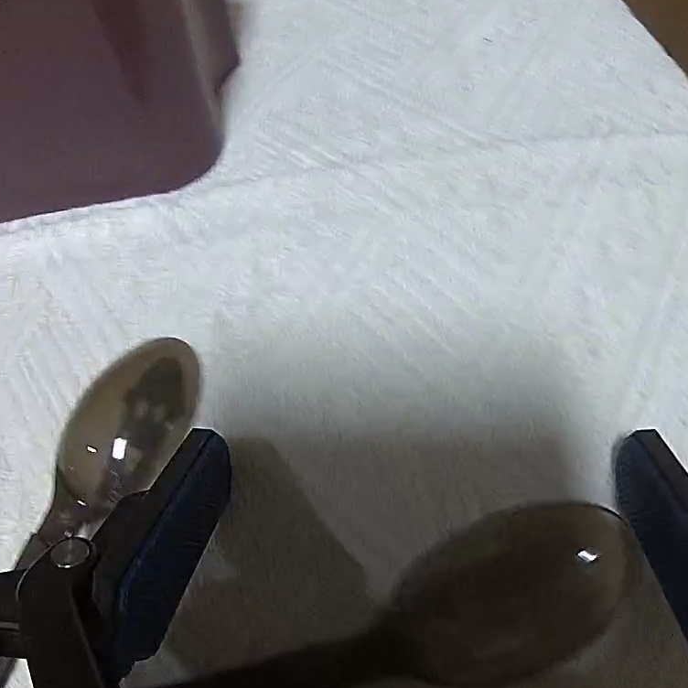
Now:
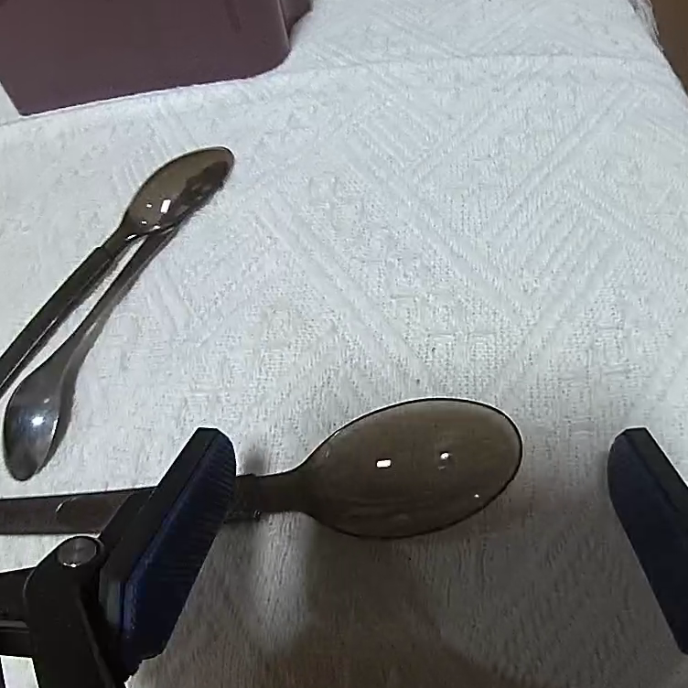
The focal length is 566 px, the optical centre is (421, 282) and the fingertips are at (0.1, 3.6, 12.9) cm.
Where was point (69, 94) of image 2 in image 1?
out of view
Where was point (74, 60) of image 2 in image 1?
out of view
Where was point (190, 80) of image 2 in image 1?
[87, 196]
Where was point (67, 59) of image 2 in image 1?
out of view
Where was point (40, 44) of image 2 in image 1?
out of view
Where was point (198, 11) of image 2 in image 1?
[89, 84]
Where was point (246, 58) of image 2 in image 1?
[164, 157]
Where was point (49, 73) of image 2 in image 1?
out of view
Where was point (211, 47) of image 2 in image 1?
[111, 140]
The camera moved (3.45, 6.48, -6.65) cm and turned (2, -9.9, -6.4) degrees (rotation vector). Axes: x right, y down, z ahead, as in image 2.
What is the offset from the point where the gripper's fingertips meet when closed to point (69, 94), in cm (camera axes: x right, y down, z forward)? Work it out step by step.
In image 1: out of view, so can't triangulate
Depth by eye ≈ 24.5 cm
Right of the camera ≈ -18.6 cm
Down from the camera ≈ -9.9 cm
Offset = (right, down, depth) − fingertips = (-18.6, -9.9, 24.5) − (0.1, 3.6, 12.9) = (-18.7, -13.5, 11.6) cm
Would closing now pinch that exact spot? no
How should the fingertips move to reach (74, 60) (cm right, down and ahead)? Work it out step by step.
In image 1: out of view, so can't triangulate
Depth by eye ≈ 22.8 cm
Right of the camera ≈ -17.4 cm
Down from the camera ≈ -11.1 cm
Offset = (right, down, depth) − fingertips = (-17.4, -11.1, 22.8) − (0.1, 3.6, 12.9) = (-17.5, -14.7, 9.9) cm
Would closing now pinch that exact spot? no
